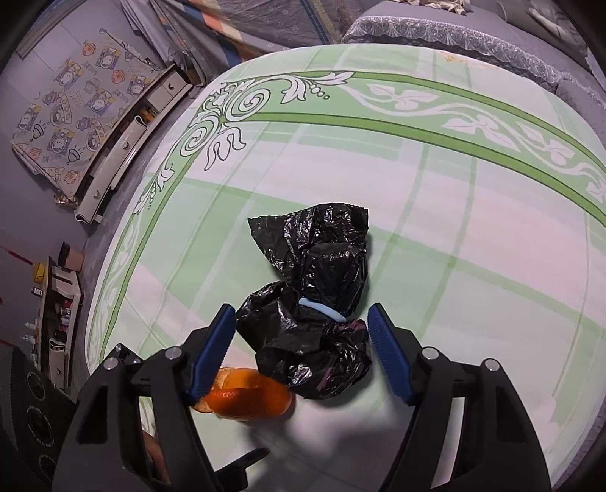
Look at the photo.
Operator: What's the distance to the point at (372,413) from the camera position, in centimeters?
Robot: Its depth is about 11.7 centimeters.
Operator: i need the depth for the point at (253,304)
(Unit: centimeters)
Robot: I'd estimate 14.0 centimeters.
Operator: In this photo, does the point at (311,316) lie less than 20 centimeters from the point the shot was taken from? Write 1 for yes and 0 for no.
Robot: 1
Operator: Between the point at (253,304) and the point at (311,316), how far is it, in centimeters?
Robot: roughly 3.9 centimeters
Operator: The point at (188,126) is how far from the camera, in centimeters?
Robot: Around 32.0 centimeters.
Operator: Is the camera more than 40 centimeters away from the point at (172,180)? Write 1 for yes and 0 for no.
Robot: 0
